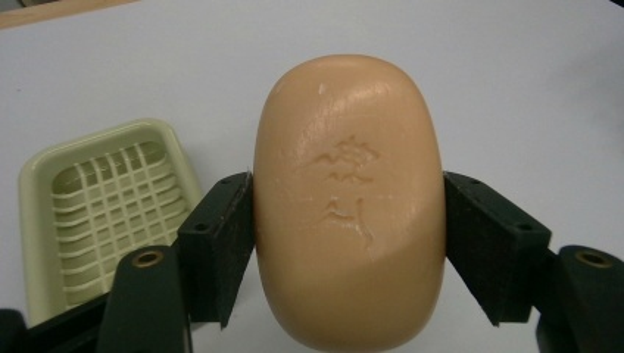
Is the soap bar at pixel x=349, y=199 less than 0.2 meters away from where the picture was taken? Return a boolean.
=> True
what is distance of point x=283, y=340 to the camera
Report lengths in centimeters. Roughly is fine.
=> 17 centimeters, roughly.
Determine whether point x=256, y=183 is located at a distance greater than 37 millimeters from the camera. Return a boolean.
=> True
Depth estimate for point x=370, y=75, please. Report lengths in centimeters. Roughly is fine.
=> About 9 centimeters from the camera.
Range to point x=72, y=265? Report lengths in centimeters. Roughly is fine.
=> Roughly 17 centimeters.
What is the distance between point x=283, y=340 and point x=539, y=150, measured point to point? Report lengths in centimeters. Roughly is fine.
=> About 23 centimeters.
